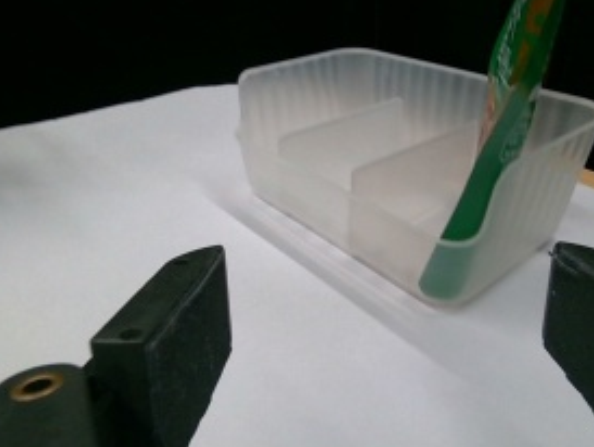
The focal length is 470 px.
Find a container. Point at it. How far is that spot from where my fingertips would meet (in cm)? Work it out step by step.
Where the fingertips would meet: at (385, 268), depth ≈ 11.2 cm
Container: at (360, 126), depth ≈ 37.1 cm
Ahead = object depth − fingertip depth = 37.1 − 11.2 = 25.9 cm
Right of the fingertips ≈ 0.1 cm
Down from the fingertips ≈ -9.6 cm
Straight-line distance = √(ahead² + right² + down²) = √(25.9² + 0.1² + (-9.6)²) = 27.6 cm
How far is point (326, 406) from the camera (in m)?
0.221
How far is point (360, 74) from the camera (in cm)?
41.5
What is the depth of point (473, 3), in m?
1.505
